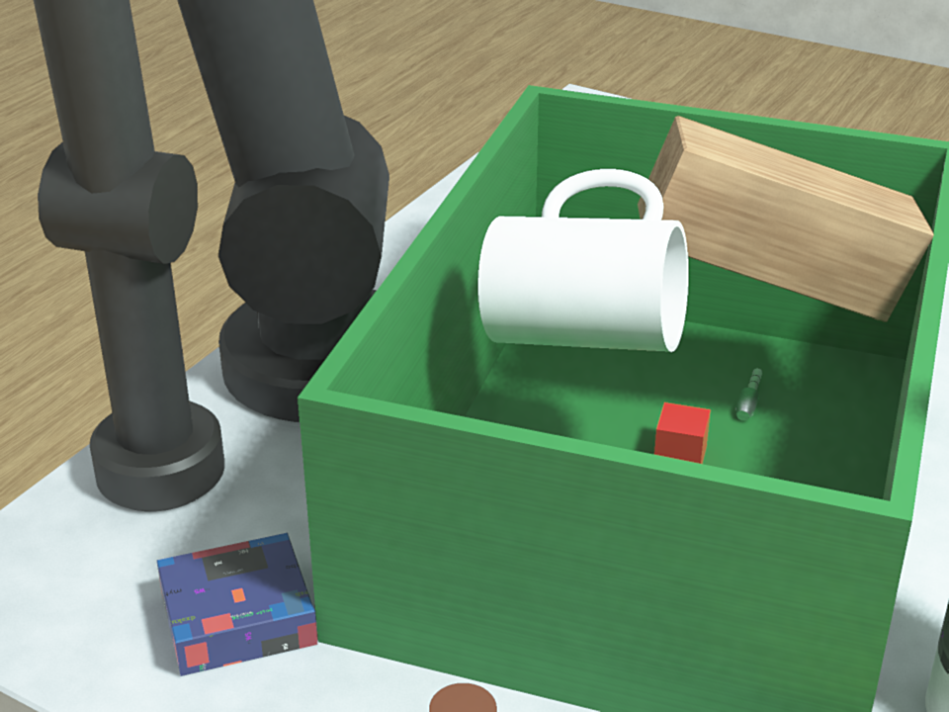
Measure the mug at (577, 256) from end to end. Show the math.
Real size: about 12.5 cm
Edges: (482, 252), (687, 262)
Apparent size = sqrt((687 - 482)^2 + (262 - 252)^2) = 205 px
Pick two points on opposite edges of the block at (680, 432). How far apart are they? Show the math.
Real size: about 3.2 cm
Edges: (656, 429), (707, 437)
Apparent size = sqrt((707 - 656)^2 + (437 - 429)^2) = 52 px
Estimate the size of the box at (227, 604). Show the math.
Real size: about 7.8 cm
Edges: (167, 618), (306, 587)
Apparent size = sqrt((306 - 167)^2 + (618 - 587)^2) = 142 px
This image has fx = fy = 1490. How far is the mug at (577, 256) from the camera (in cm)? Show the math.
Distance = focal length * real size / apparent size = 1490 * 12.5 / 205 = 90.9 cm
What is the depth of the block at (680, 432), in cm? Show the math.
Distance = focal length * real size / apparent size = 1490 * 3.2 / 52 = 91.7 cm
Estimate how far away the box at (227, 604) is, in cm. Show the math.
Distance = focal length * real size / apparent size = 1490 * 7.8 / 142 = 81.8 cm
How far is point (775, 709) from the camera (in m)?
0.76
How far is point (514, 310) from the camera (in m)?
0.85
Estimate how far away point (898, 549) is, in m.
0.68
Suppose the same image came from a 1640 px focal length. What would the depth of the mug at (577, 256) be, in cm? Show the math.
Distance = focal length * real size / apparent size = 1640 * 12.5 / 205 = 100.0 cm
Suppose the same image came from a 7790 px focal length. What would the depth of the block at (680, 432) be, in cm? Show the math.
Distance = focal length * real size / apparent size = 7790 * 3.2 / 52 = 479.4 cm
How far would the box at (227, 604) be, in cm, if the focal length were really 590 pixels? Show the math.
Distance = focal length * real size / apparent size = 590 * 7.8 / 142 = 32.4 cm
